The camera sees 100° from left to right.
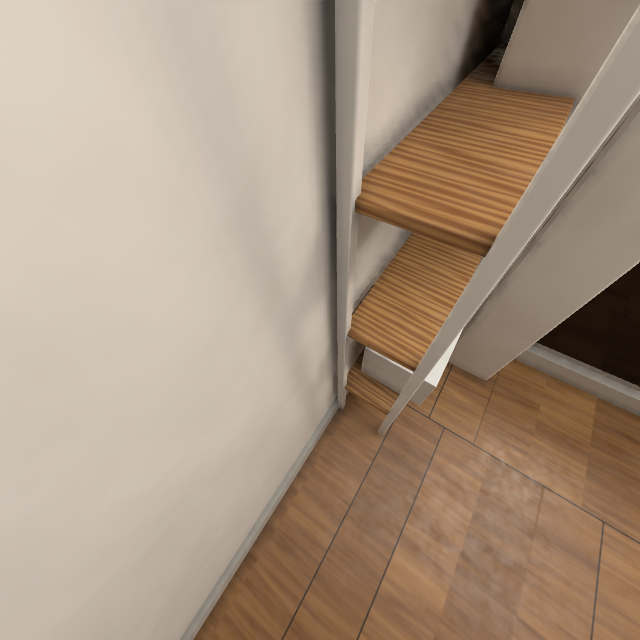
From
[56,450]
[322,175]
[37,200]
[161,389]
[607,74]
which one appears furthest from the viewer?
[322,175]

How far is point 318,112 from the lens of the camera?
265mm

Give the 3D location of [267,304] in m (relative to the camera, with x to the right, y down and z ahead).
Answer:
(-0.068, -0.020, 0.345)

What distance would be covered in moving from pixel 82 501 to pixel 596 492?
4.740 feet

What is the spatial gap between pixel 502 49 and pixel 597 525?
1437 mm

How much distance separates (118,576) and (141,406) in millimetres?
282

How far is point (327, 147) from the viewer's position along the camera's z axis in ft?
0.990

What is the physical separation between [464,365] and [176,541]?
115.2 cm

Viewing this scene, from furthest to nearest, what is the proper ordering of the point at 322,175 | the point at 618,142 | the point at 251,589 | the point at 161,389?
1. the point at 251,589
2. the point at 618,142
3. the point at 322,175
4. the point at 161,389

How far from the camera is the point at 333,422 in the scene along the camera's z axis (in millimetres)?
1114

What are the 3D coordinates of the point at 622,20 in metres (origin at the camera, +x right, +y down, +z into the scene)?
(0.437, -0.432, 0.383)

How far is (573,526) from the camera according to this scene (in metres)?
0.888

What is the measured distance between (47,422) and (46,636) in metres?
0.295

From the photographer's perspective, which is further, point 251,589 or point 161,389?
point 251,589

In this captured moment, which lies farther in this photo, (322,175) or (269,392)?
(269,392)

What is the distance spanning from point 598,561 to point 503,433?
16.07 inches

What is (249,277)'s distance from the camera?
11.42 inches

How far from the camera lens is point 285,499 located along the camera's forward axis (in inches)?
38.43

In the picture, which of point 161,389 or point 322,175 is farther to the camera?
point 322,175

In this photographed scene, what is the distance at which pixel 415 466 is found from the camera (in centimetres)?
101.0

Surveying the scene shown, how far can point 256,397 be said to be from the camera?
17.53 inches

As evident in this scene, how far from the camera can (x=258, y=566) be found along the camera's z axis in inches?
34.61

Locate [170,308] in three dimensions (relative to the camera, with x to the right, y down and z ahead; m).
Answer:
(-0.125, -0.010, 0.223)
